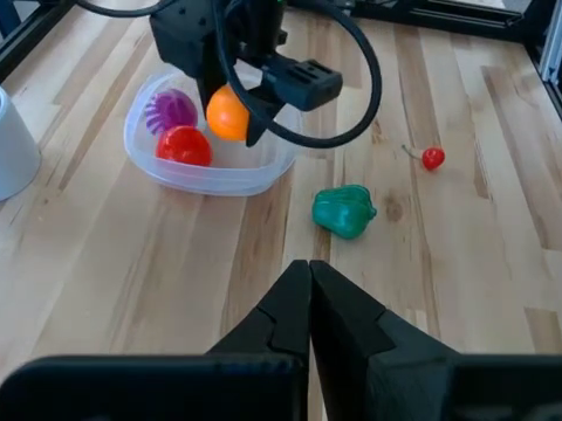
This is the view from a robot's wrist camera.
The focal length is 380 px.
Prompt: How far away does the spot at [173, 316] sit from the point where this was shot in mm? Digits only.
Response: 314

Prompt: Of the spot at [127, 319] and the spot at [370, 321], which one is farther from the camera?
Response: spot at [127, 319]

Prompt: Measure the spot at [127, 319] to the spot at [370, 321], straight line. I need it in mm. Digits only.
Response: 287

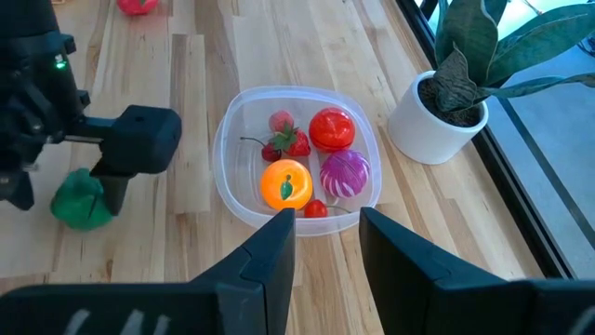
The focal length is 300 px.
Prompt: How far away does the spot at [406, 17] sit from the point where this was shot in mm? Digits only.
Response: 567

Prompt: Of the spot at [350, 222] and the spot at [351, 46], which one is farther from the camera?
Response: spot at [351, 46]

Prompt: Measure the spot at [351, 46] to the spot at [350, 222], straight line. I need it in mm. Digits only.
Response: 319

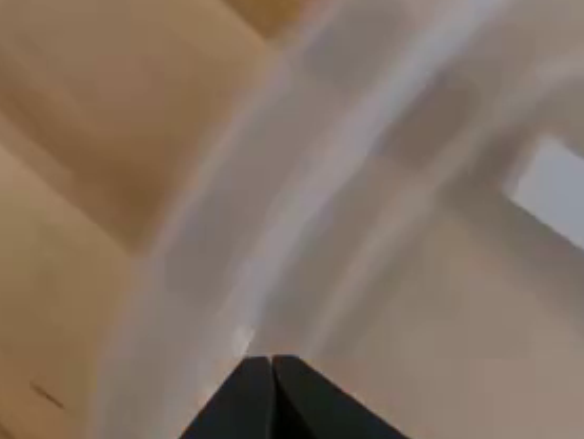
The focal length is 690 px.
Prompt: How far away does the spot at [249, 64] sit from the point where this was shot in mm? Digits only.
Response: 120

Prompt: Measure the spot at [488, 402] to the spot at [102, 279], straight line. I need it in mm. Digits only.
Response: 81

